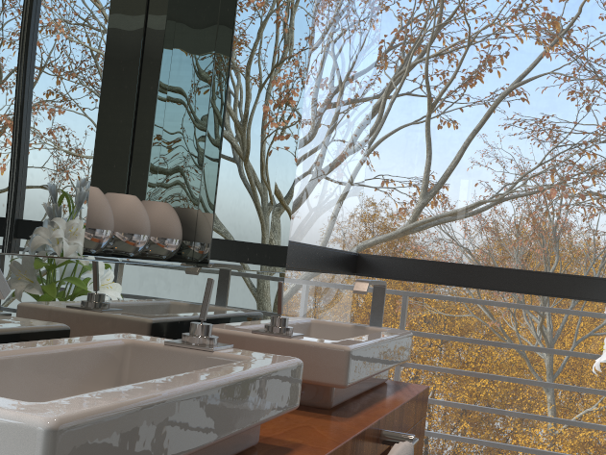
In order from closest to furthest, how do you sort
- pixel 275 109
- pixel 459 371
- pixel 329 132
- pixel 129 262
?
pixel 129 262, pixel 275 109, pixel 459 371, pixel 329 132

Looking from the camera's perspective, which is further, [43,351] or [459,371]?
[459,371]

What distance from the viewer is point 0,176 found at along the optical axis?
123 centimetres

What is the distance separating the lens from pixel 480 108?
5699 mm

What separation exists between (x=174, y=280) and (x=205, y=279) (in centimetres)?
16

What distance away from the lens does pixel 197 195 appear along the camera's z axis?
2003mm

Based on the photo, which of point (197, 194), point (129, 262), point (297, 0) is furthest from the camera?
point (297, 0)

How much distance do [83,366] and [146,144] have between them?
2.81 ft

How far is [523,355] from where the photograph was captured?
33935 mm

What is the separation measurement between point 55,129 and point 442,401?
647 centimetres

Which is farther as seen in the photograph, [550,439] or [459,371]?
[550,439]

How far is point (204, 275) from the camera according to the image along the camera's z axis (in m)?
2.00

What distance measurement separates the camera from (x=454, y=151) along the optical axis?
18.8ft

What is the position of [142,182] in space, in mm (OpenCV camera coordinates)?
(-388, -109, 2049)

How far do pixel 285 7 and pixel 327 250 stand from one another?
40.6 inches

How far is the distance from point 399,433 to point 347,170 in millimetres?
3345

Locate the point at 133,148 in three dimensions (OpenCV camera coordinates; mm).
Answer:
(-415, -192, 2069)

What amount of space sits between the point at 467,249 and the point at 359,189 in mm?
28879

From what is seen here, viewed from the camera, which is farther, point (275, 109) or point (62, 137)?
point (275, 109)

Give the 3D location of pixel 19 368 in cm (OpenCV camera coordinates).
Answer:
(-39, 19, 115)

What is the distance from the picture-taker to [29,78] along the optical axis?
128 cm

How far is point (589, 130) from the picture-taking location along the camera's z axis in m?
5.25

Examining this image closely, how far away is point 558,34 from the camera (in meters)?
15.8
